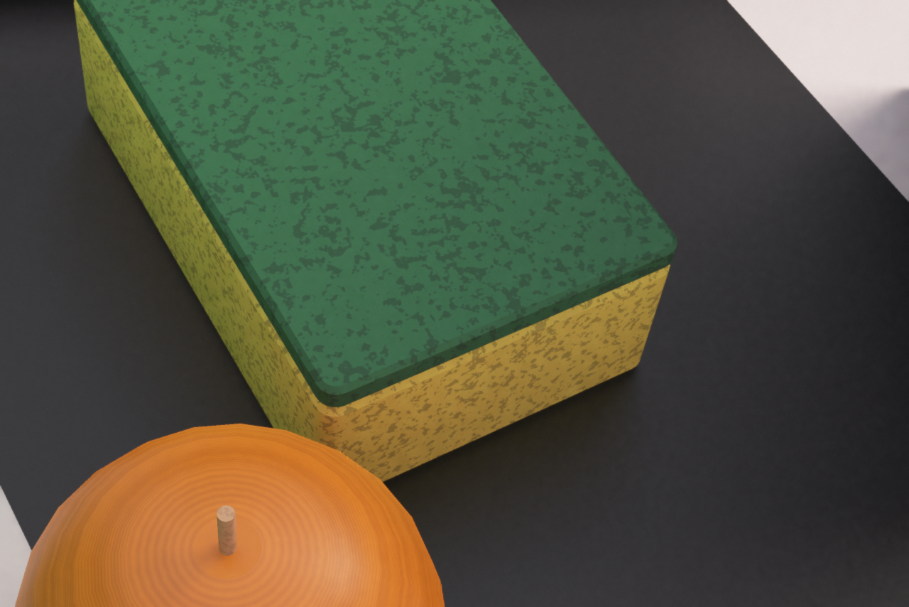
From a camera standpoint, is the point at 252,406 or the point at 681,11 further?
the point at 681,11

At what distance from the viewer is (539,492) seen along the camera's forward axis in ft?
1.040

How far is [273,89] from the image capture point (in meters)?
0.316

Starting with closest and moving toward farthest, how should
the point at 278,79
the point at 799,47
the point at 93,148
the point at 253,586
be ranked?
the point at 253,586 → the point at 278,79 → the point at 93,148 → the point at 799,47

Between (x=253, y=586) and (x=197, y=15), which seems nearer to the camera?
(x=253, y=586)

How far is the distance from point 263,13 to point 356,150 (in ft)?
0.129

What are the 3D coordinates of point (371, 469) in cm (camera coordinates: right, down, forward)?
(-1.5, 3.1, 30.6)

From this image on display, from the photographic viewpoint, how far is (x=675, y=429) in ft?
1.076

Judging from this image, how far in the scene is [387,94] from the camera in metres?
0.318

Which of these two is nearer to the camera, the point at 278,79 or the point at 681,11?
the point at 278,79

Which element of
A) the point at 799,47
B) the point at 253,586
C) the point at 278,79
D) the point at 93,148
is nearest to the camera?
the point at 253,586

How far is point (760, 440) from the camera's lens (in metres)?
0.328

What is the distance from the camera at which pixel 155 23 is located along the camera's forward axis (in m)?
0.323

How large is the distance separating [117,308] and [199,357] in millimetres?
20

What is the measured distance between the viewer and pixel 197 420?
31.9 cm

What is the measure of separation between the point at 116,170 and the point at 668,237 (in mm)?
123

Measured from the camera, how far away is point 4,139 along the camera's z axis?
0.356 meters

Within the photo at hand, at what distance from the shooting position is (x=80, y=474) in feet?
1.018

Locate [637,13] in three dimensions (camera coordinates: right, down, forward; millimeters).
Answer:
(44, -69, 395)

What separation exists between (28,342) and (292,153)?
6.7 centimetres

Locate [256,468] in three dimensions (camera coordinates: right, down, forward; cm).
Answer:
(-2.9, 2.4, 24.6)

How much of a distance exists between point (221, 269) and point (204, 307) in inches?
1.04
